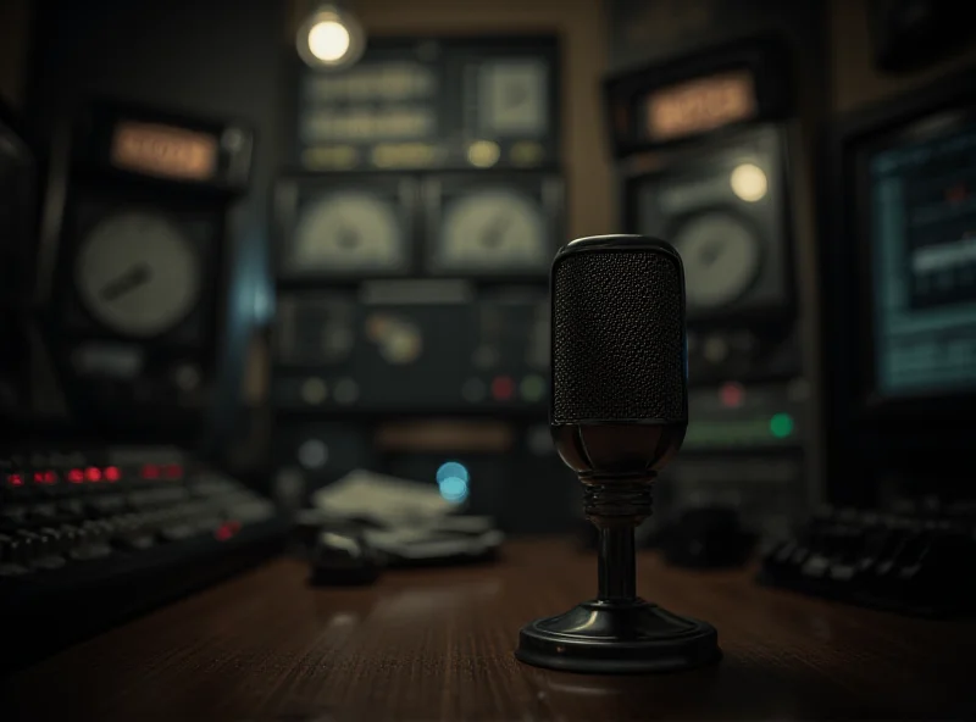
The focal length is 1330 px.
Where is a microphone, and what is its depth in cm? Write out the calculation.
Position in the image: (617, 444)
Endpoints: (617, 235), (617, 671)
Size in pixels = 671 - 235 = 436 px
Actual size ≈ 23.4 cm
Depth = focal length × actual size / size in pixels = 1330 × 23.4 / 436 = 71.4 cm
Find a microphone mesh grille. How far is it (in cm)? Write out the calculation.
Position in the image: (617, 338)
Endpoints: (617, 250), (619, 420)
Size in pixels = √((619 - 617)² + (420 - 250)²) = 170 px
Actual size ≈ 9.1 cm
Depth = focal length × actual size / size in pixels = 1330 × 9.1 / 170 = 71.2 cm
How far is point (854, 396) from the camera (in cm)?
103.8
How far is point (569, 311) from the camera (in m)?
0.726
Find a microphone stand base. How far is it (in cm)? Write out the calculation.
Position in the image: (617, 640)
Endpoints: (520, 640), (717, 640)
Size in pixels = 717 - 520 = 197 px
Actual size ≈ 10.4 cm
Depth = focal length × actual size / size in pixels = 1330 × 10.4 / 197 = 70.2 cm
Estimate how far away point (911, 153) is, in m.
1.011
